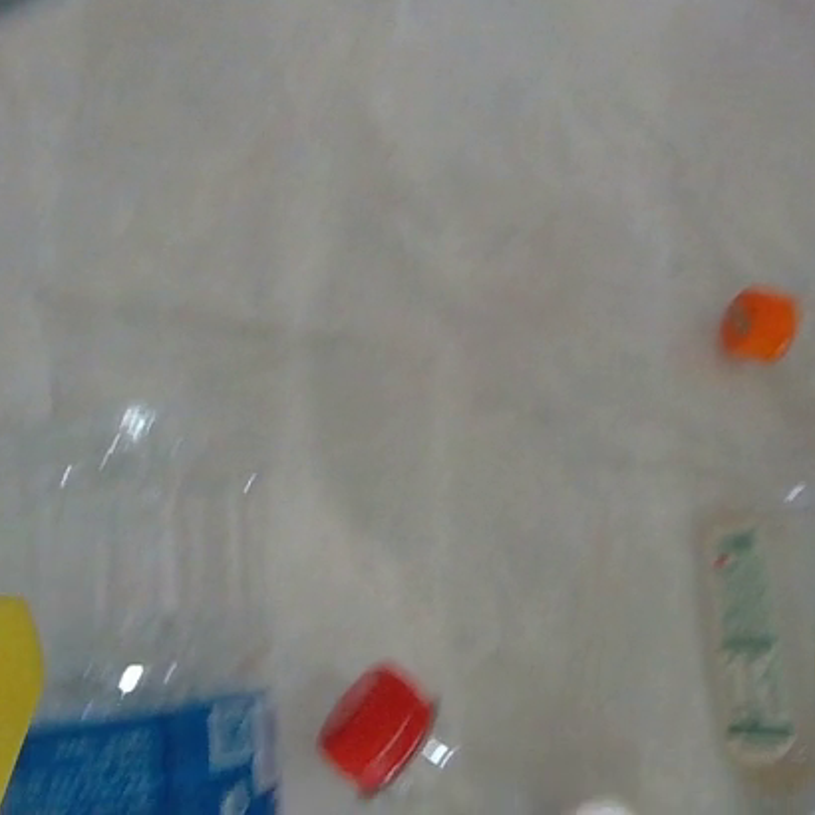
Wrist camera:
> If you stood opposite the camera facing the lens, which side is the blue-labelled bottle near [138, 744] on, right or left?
right
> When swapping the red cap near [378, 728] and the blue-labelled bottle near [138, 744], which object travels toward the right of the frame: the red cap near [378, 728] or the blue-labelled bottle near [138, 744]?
the blue-labelled bottle
